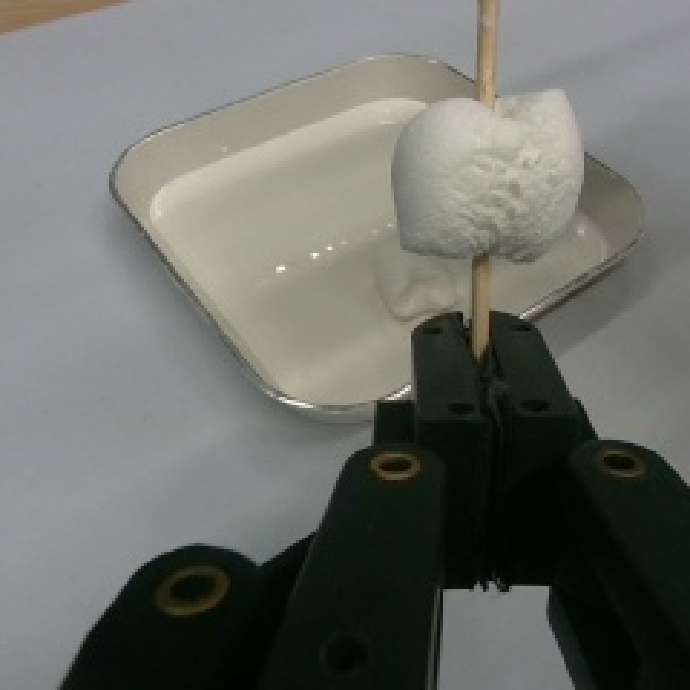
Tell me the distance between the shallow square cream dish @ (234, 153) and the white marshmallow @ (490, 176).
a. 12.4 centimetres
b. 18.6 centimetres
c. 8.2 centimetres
b
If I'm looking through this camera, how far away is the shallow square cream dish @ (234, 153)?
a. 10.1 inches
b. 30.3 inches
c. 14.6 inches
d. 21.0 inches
a
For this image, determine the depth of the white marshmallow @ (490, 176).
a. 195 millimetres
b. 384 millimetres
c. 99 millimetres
c
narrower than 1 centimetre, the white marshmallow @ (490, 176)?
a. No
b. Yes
a
